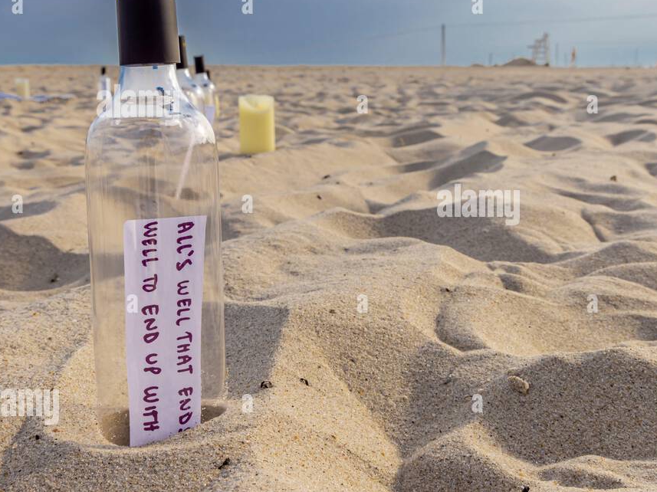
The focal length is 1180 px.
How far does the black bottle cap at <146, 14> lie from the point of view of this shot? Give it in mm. The range from the camera to the black bottle cap at <146, 14> is 692 millimetres.
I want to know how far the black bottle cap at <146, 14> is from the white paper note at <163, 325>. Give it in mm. The distance of the black bottle cap at <146, 14> from the white paper note at <163, 325> is about 187 millimetres.
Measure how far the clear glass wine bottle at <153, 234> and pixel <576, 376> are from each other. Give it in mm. The clear glass wine bottle at <153, 234> and pixel <576, 376> are 326 millimetres apart.
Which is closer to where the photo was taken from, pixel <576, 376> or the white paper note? Of pixel <576, 376> and the white paper note, the one in front from the camera's view is the white paper note.
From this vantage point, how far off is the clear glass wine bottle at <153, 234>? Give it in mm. The range from the camera to the clear glass wine bottle at <153, 234> is 713 millimetres.
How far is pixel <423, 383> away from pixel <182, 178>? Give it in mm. The estimated distance from pixel <182, 178> to pixel <423, 383> is 253 millimetres.
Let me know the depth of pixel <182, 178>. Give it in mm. The photo places pixel <182, 178> at a depth of 750 millimetres.
